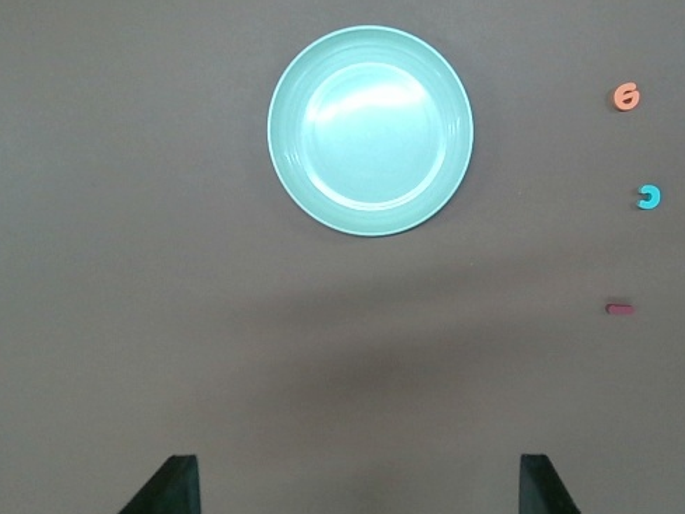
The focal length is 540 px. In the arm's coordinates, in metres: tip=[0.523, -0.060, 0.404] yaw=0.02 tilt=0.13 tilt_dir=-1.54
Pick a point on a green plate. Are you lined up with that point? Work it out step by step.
Green plate: pixel (370, 129)
Where the gripper would land: (384, 237)
Error right in the image ≈ -0.011 m
Error up in the image ≈ 0.109 m
Image right, in the arm's axes = (cos(yaw), sin(yaw)) = (cos(0.02), sin(0.02)) = (1.000, 0.020)
Image up, in the arm's axes = (-sin(yaw), cos(yaw)) = (-0.020, 1.000)
Move = error right × image right + error up × image up = -0.011 × (1.000, 0.020) + 0.109 × (-0.020, 1.000) = (-0.013, 0.109) m
Target = tip + move = (0.523, -0.060) + (-0.013, 0.109) = (0.510, 0.049) m
Distance to move = √((-0.013)² + 0.109²) = 0.110 m
Lined up (within 0.02 m)? 0.110 ≥ 0.02, so no
